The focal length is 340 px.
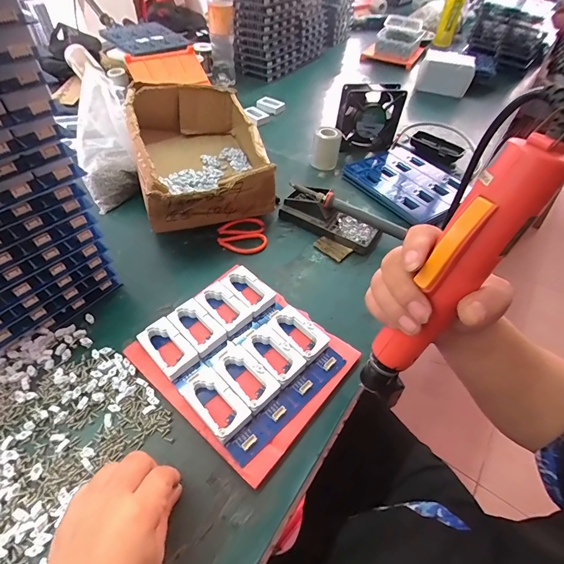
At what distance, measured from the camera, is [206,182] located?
59.2 centimetres

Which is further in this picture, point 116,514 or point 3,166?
point 3,166

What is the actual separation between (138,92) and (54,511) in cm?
58.7

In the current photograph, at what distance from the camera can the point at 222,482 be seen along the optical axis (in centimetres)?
32.1

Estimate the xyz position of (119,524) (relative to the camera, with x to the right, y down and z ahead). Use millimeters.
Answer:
(-113, 169, 232)

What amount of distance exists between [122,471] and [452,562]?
0.276m

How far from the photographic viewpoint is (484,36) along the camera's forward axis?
1.035 m

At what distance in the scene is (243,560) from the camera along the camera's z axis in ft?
0.942

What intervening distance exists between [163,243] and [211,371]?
0.810ft

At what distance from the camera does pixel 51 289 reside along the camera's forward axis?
39.7 centimetres

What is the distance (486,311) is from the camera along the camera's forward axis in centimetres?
22.7

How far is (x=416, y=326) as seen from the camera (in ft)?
0.814

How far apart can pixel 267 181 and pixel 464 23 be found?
1328 millimetres

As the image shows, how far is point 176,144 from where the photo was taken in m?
0.654

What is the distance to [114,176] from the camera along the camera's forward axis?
1.833ft

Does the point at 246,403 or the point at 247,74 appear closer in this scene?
the point at 246,403

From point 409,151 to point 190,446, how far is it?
671mm

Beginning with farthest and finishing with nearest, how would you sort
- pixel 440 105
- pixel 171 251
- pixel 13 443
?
pixel 440 105 → pixel 171 251 → pixel 13 443

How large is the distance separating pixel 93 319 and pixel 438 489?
1.729 feet

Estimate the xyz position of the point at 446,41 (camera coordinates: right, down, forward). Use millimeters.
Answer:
(610, -893, 1299)

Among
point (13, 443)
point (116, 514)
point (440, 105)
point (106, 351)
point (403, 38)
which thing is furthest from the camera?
point (403, 38)

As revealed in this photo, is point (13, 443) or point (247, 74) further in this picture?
point (247, 74)

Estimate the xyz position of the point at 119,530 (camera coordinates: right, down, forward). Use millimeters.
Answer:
(-113, 172, 230)
